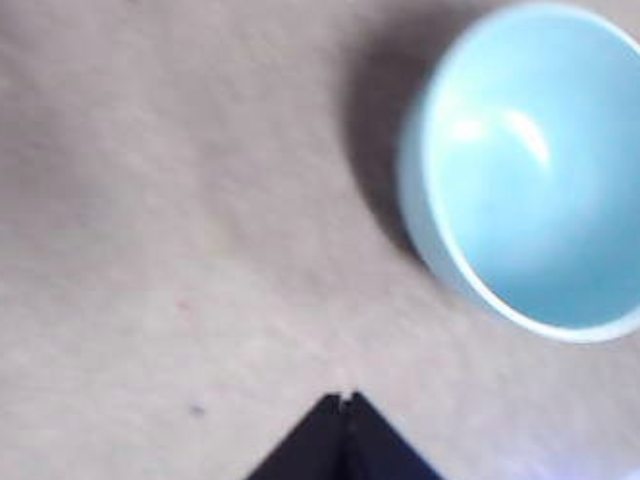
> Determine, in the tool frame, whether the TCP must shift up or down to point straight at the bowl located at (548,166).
Down.
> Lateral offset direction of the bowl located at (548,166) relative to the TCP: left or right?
Right.
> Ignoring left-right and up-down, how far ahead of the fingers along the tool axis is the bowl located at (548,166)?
0.243 m.
